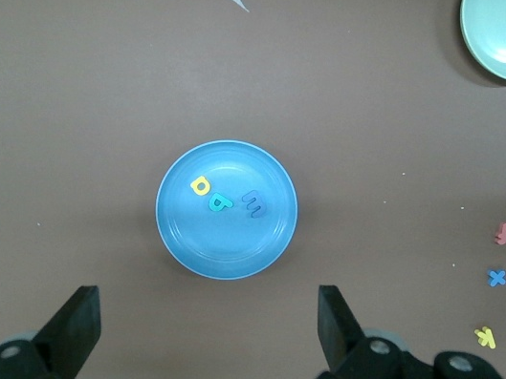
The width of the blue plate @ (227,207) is 19.7 cm.
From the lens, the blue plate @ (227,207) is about 53.5 cm away.
